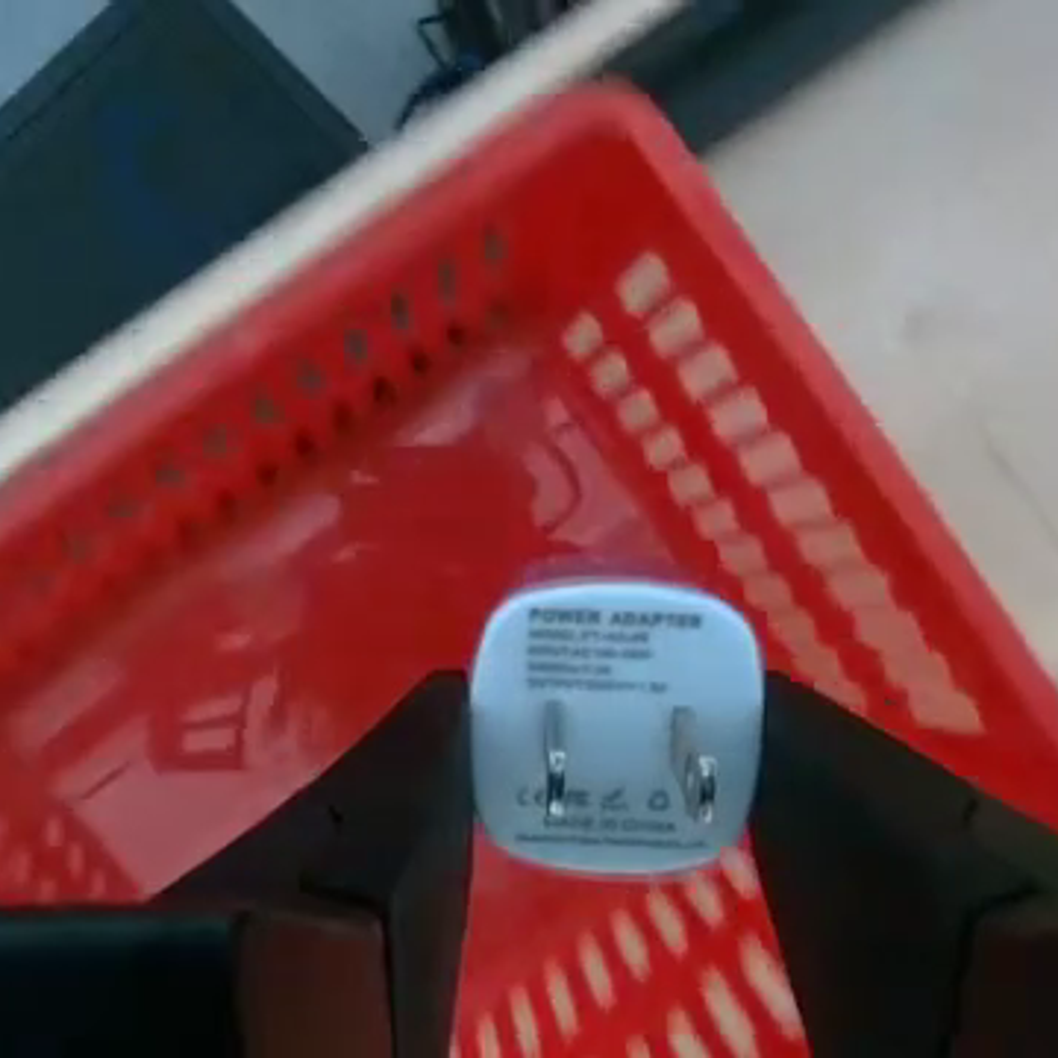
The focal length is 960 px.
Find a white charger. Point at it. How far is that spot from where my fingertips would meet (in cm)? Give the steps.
Where the fingertips would meet: at (604, 706), depth ≈ 11.0 cm
White charger: at (615, 674), depth ≈ 9.3 cm
Ahead = object depth - fingertip depth = 9.3 - 11.0 = -1.7 cm
Right of the fingertips ≈ 0.0 cm
Down from the fingertips ≈ -0.6 cm
Straight-line distance = sqrt(ahead^2 + right^2 + down^2) = sqrt((-1.7)^2 + 0.0^2 + (-0.6)^2) = 1.8 cm
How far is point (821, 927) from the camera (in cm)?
8.2
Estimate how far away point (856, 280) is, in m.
0.160
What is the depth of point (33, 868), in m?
0.145
